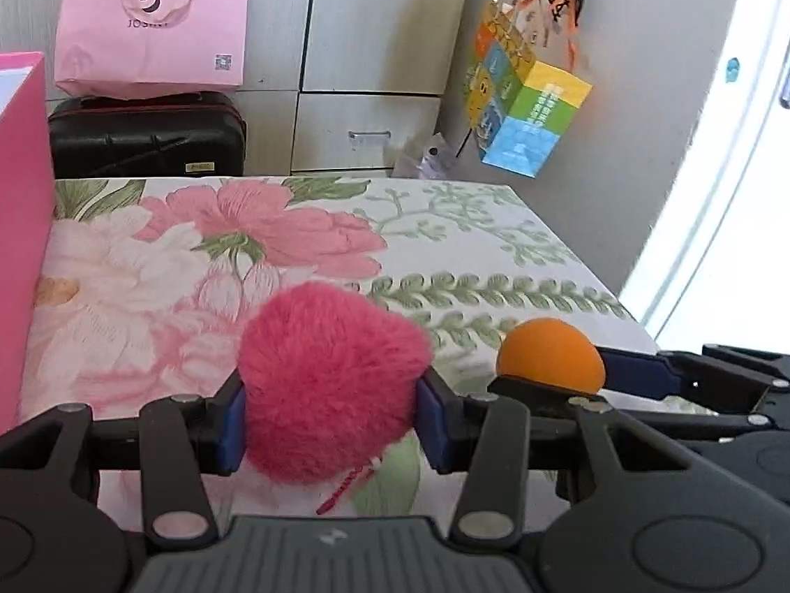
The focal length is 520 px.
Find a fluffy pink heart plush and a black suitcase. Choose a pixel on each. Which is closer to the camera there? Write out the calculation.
Fluffy pink heart plush: at (331, 381), depth ≈ 13.2 cm
Black suitcase: at (146, 133), depth ≈ 76.7 cm
Depths: 13.2 < 76.7
Closer to the camera: fluffy pink heart plush
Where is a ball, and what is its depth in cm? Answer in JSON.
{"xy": [551, 357], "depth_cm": 19.6}
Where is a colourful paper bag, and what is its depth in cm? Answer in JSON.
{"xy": [527, 109], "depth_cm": 71.9}
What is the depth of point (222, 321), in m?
0.270
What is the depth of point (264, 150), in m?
1.093
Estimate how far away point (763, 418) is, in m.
0.114
